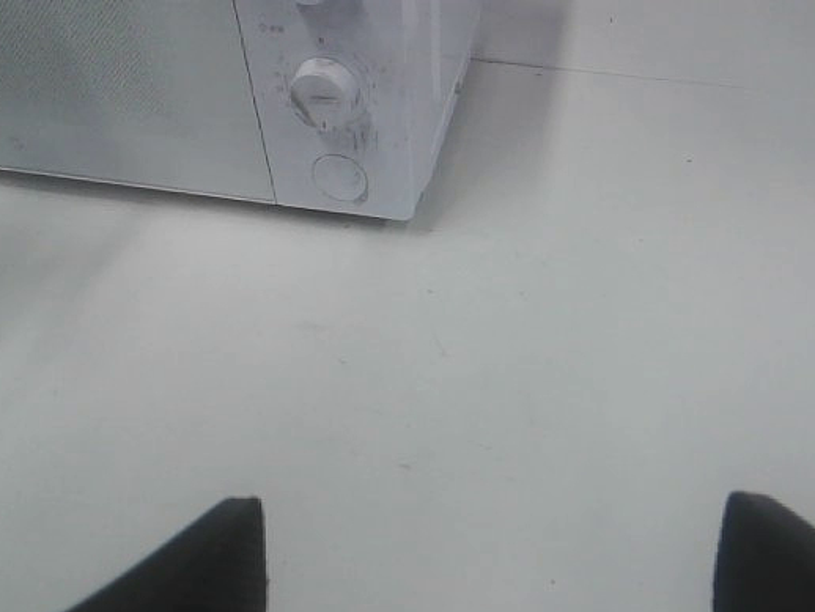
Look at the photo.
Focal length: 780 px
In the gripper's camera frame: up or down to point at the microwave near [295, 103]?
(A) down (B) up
B
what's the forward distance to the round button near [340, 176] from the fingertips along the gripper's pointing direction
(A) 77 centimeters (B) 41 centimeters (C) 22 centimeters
B
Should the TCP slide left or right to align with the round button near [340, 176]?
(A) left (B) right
A
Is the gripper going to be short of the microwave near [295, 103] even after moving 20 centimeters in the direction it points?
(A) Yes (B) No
A
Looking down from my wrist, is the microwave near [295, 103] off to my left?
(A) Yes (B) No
A
